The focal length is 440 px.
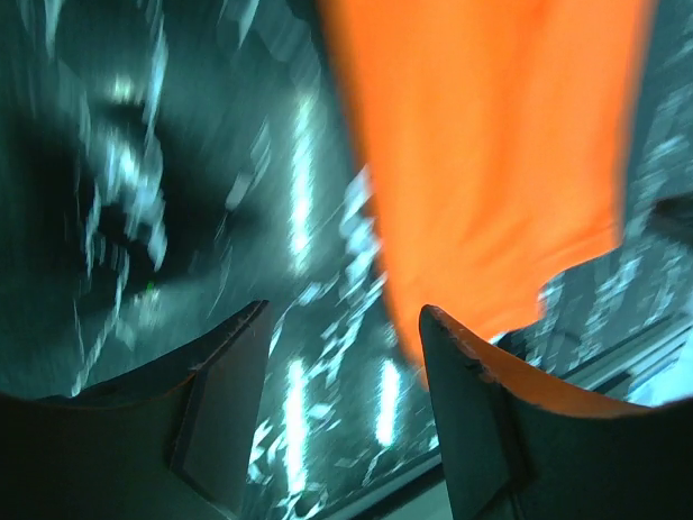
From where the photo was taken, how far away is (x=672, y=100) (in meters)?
0.33

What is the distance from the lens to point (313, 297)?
0.633ft

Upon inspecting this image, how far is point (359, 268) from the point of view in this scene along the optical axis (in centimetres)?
20.3

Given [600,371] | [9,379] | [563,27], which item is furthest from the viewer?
[600,371]

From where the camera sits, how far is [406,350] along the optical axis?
0.25 metres

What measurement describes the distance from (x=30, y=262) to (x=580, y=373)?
46.1cm

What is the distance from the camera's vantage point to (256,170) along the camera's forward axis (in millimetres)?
156

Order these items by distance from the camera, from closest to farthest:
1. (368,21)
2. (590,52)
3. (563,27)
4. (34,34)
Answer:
(34,34) → (368,21) → (563,27) → (590,52)

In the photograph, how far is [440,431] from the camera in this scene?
123 millimetres

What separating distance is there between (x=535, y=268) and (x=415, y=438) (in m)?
0.14

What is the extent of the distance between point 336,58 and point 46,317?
128 millimetres

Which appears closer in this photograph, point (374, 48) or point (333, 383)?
point (374, 48)

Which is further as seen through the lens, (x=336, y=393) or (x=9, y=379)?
(x=336, y=393)

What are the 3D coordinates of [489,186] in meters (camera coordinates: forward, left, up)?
(0.230, -0.075, 0.039)

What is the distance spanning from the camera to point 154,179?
0.14 meters

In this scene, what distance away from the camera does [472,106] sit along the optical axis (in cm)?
20.2

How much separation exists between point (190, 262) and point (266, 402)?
0.08m

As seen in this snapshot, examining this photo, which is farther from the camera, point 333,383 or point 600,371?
point 600,371

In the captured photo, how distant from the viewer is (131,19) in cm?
11.9

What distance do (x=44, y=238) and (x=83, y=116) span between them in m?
0.04

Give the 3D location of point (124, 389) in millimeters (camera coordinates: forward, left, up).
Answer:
(76, 39, -23)

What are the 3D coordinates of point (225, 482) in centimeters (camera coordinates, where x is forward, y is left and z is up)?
(10.1, 2.8, -5.1)

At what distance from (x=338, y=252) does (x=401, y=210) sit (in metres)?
0.04
